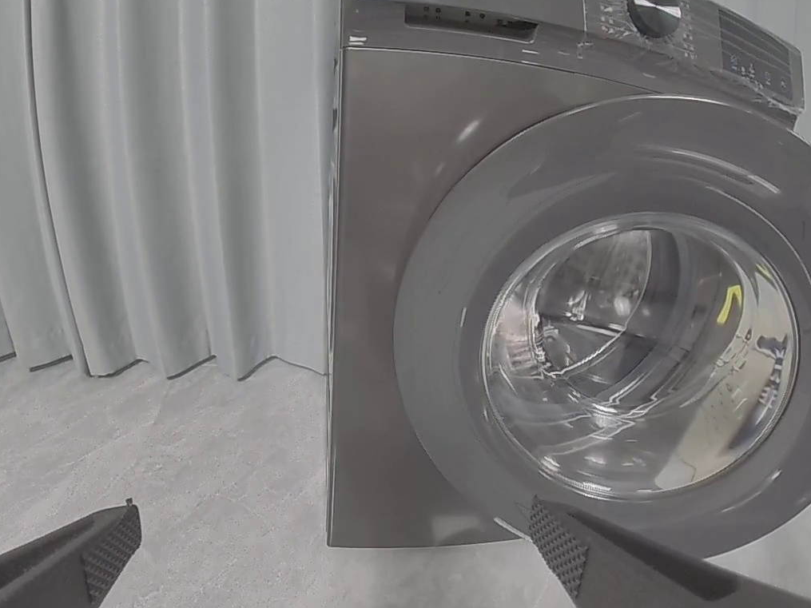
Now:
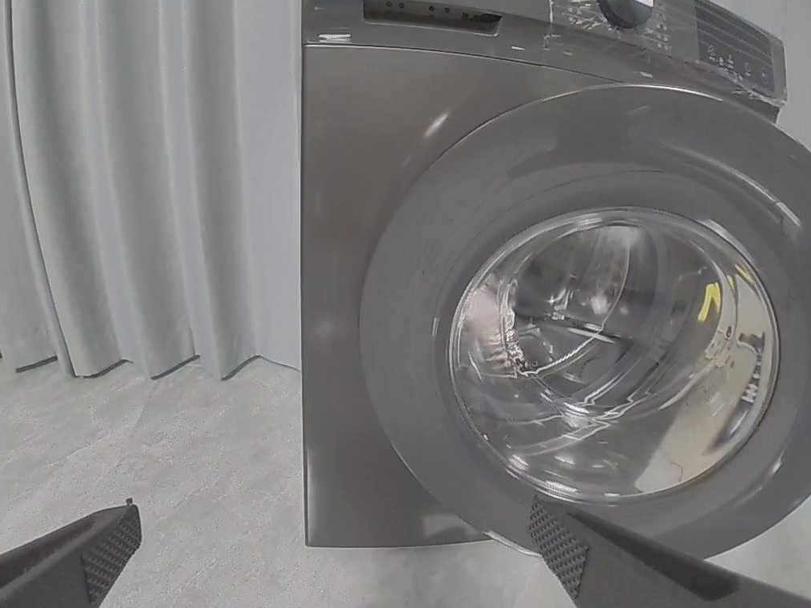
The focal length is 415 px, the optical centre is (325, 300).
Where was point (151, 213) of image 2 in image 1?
[170, 213]
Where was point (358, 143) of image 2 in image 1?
[396, 146]
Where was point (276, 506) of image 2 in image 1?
[295, 506]
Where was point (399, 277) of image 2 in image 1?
[434, 279]
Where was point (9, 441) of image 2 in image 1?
[25, 440]
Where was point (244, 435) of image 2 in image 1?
[262, 435]
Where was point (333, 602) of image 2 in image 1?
[355, 602]
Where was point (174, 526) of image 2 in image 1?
[194, 526]
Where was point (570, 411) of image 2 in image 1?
[596, 411]
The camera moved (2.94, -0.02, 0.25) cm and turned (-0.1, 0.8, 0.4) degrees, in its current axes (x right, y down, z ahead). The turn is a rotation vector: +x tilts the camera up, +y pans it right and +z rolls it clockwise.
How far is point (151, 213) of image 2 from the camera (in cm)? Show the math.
In image 1: (170, 213)
Lens distortion: too large to triangulate
Estimated depth ≈ 90.1 cm
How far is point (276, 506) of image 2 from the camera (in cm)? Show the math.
In image 1: (295, 506)
Lens distortion: too large to triangulate
Estimated depth ≈ 72.4 cm
